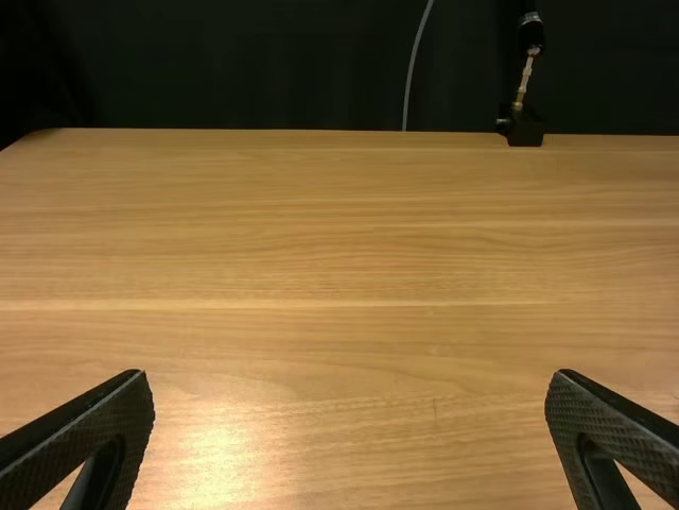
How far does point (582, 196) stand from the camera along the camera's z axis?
459 mm

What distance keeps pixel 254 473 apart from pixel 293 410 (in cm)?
4.1

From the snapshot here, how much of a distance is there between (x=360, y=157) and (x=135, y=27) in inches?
14.00

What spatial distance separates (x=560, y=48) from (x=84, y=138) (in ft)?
2.305

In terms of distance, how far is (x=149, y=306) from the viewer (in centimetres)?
30.9

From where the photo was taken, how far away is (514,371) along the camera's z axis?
27.0 cm

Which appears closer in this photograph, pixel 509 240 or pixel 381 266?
pixel 381 266

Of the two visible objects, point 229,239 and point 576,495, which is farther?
point 229,239

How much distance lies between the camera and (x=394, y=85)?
60.4 cm

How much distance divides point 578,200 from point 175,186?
1.448 feet

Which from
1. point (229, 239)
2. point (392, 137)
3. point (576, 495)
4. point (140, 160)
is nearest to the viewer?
point (576, 495)

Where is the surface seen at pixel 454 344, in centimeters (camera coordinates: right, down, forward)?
(7.7, 6.4, 28.7)

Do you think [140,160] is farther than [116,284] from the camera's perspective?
Yes

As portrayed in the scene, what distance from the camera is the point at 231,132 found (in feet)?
1.908

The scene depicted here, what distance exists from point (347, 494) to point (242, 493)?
5.3 cm

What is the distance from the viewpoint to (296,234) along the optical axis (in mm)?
387

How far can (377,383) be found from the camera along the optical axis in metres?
0.261

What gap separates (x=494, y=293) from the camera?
0.328 m

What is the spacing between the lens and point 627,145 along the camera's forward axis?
0.582m

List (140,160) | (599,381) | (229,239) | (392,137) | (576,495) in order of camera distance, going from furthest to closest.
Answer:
(392,137) → (140,160) → (229,239) → (599,381) → (576,495)

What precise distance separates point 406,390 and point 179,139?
46.2cm

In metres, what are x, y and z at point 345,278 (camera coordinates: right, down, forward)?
(0.002, 0.021, 0.340)

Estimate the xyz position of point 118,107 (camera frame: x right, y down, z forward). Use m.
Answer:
(-0.334, -0.216, 0.612)
